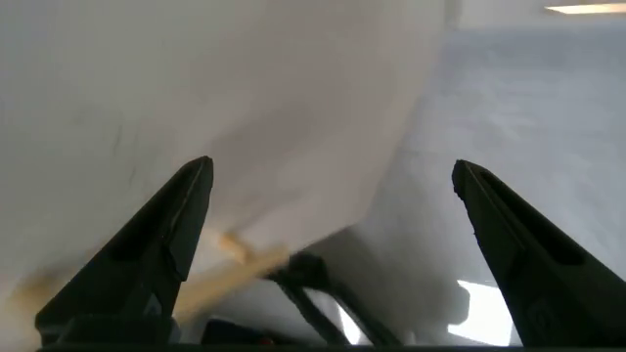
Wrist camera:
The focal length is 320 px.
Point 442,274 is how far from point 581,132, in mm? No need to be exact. 396
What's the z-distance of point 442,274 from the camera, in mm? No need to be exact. 713
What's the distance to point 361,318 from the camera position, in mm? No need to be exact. 657
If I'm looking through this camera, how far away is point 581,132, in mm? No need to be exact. 624
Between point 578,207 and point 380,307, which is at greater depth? point 380,307
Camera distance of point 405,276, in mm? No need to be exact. 742
